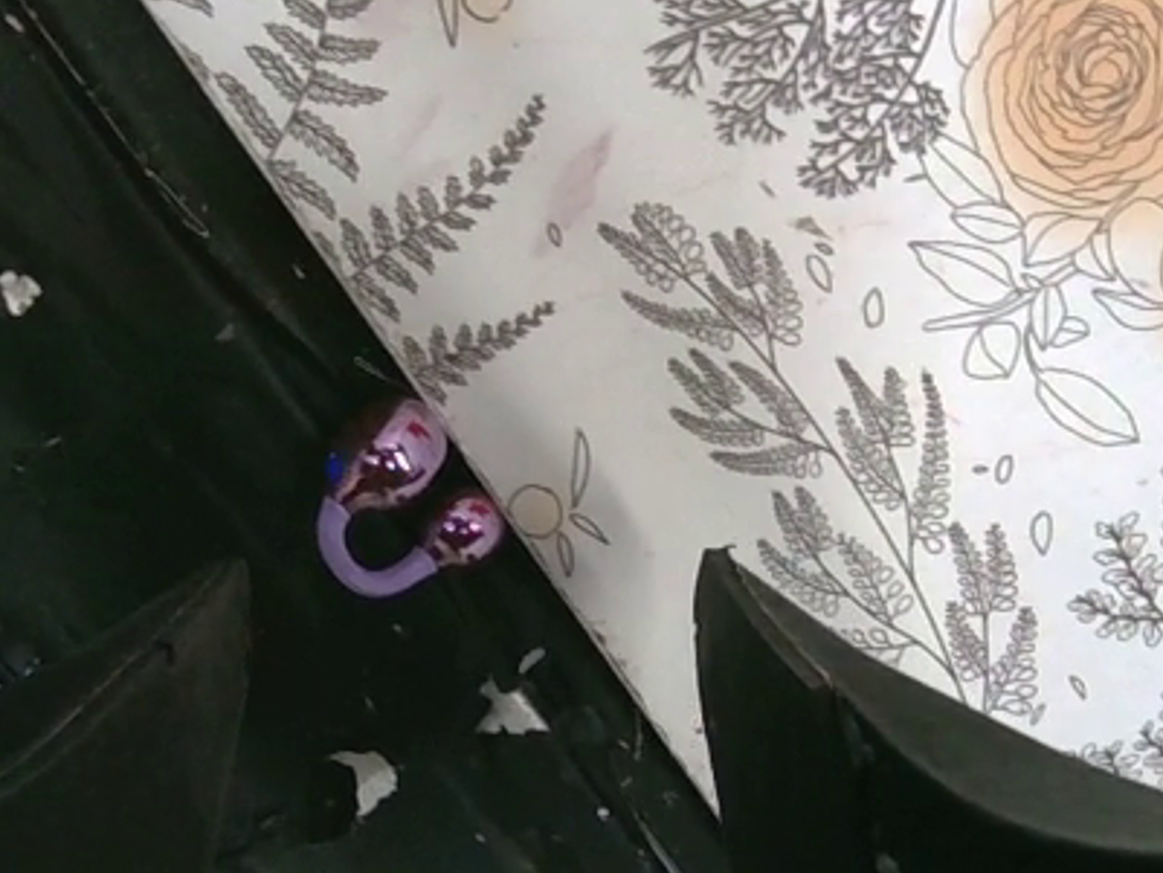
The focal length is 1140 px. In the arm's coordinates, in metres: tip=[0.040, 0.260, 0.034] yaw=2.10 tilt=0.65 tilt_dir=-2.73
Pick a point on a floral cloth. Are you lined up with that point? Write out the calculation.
Floral cloth: at (851, 149)
Where the gripper would land if lowered vertically: (461, 543)
Offset right in the picture: about 0.056 m
Offset up in the picture: about 0.056 m
Picture right, in the arm's axes = (cos(yaw), sin(yaw)) = (cos(2.10), sin(2.10)) = (-0.505, 0.863)
Picture up, in the arm's axes = (-sin(yaw), cos(yaw)) = (-0.863, -0.505)
Move = offset right * picture right + offset up * picture up = 0.056 * (-0.505, 0.863) + 0.056 * (-0.863, -0.505) = (-0.077, 0.020) m
Target = tip + move = (0.040, 0.260) + (-0.077, 0.020) = (-0.037, 0.280) m
Distance to move = sqrt((-0.077)^2 + 0.020^2) = 0.080 m
Lined up (within 0.02 m)? 0.080 >= 0.02, so no
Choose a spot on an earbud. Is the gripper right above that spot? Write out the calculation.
Earbud: at (395, 448)
Where the gripper would land if lowered vertically: (461, 543)
Offset right in the picture: about -0.009 m
Offset up in the picture: about 0.016 m
Picture right, in the arm's axes = (cos(yaw), sin(yaw)) = (cos(2.10), sin(2.10)) = (-0.505, 0.863)
Picture up, in the arm's axes = (-sin(yaw), cos(yaw)) = (-0.863, -0.505)
Move = offset right * picture right + offset up * picture up = -0.009 * (-0.505, 0.863) + 0.016 * (-0.863, -0.505) = (-0.009, -0.016) m
Target = tip + move = (0.040, 0.260) + (-0.009, -0.016) = (0.031, 0.244) m
Distance to move = sqrt((-0.009)^2 + (-0.016)^2) = 0.018 m
Lined up (within 0.02 m)? 0.018 < 0.02, so yes
